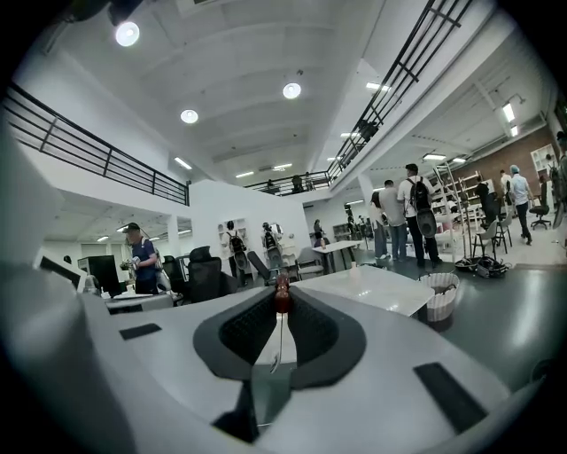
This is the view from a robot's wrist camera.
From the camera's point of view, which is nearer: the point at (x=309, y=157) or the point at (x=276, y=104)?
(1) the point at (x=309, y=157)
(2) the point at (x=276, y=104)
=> 2
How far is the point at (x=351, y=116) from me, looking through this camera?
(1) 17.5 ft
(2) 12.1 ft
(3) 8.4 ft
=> 2
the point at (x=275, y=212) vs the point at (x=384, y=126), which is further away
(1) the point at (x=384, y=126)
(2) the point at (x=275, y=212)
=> 2
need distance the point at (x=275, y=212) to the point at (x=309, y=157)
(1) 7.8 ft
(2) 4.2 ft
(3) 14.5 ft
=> 3
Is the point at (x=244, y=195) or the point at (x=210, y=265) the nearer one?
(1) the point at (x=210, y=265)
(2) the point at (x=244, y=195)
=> 1
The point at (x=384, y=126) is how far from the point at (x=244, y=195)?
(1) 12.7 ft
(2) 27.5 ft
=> 1
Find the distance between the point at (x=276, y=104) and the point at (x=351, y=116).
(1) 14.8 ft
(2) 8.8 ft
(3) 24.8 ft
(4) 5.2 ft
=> 2
